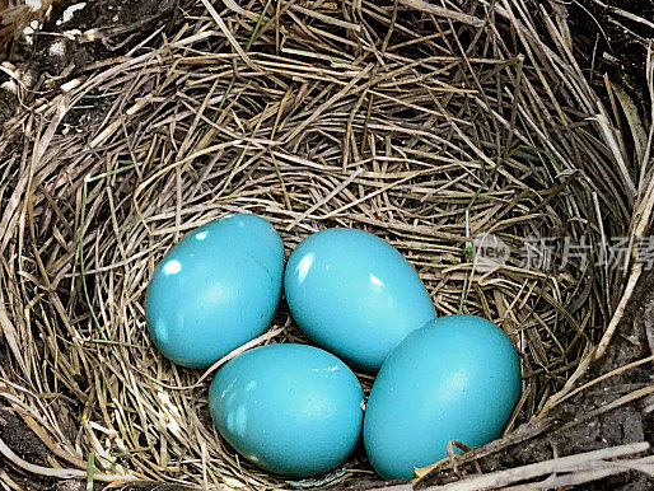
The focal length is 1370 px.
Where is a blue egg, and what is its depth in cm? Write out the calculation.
Position in the image: (440, 393)
Edges: (369, 459), (505, 335)
Apparent span = √((505 - 369)² + (459 - 335)²) = 184 px
Real span ≈ 2.8 cm
Distance from the camera = focal length × real span / apparent span = 1370 × 2.8 / 184 = 20.8 cm
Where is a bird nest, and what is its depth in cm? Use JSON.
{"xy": [306, 154], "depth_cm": 25.4}
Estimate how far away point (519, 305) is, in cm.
23.3
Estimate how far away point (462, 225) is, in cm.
24.4
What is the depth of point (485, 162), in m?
0.242
